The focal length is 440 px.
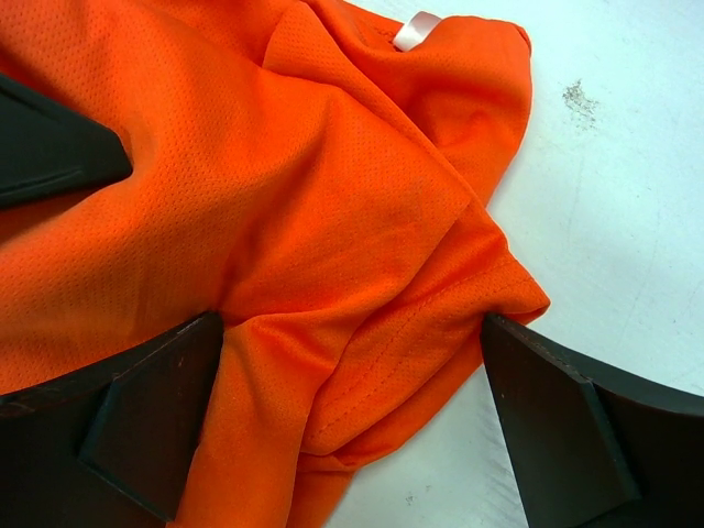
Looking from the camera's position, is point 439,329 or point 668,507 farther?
point 439,329

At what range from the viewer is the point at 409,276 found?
13.7 centimetres

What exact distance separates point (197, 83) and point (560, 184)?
14.5 cm

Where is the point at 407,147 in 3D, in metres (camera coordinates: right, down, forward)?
(0.019, -0.037, 0.139)

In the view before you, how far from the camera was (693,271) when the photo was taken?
17.5 cm

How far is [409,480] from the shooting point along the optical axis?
151 mm

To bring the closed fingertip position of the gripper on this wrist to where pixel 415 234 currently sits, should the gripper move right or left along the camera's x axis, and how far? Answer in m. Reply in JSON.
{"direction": "right", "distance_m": 0.021}

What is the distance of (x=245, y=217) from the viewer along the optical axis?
12.5cm

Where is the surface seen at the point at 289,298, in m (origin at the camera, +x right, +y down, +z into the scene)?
(-0.018, 0.011, 0.137)

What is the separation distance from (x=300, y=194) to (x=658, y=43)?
0.622 ft

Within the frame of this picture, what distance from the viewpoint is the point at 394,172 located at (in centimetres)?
13.4

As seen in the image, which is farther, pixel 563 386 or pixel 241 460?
pixel 241 460

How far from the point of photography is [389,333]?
0.141 m

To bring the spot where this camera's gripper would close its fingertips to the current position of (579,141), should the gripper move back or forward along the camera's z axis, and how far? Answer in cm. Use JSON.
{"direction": "forward", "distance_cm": 3.6}

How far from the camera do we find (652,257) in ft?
0.575

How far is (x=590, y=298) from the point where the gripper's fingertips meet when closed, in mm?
98

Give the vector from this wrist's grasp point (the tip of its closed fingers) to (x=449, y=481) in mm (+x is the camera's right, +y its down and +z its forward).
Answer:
(36, 57, 3)

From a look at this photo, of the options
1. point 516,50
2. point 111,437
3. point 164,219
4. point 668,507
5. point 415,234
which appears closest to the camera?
point 668,507

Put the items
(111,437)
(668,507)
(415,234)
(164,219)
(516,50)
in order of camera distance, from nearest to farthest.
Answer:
(668,507) → (111,437) → (164,219) → (415,234) → (516,50)

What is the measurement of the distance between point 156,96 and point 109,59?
0.017 metres

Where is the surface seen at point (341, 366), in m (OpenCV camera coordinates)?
(-0.002, 0.034, 0.141)

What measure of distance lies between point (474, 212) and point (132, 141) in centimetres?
10.5

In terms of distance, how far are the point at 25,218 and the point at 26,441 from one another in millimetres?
65

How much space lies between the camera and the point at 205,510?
12.4cm

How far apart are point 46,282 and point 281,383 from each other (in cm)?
6.6

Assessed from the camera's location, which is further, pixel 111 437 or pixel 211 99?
pixel 211 99

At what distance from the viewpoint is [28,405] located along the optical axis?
71 millimetres
